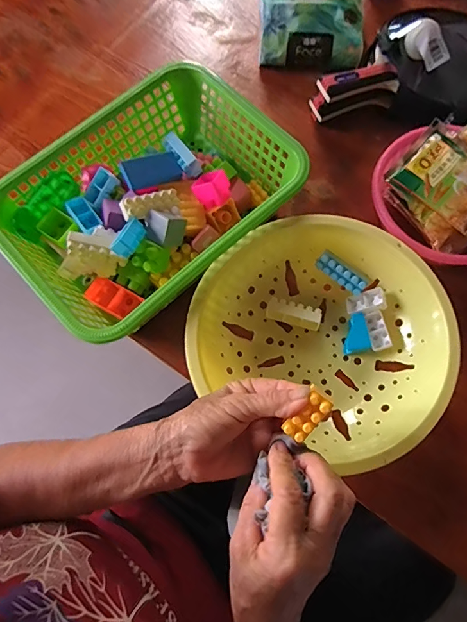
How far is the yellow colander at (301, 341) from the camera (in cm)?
42.1
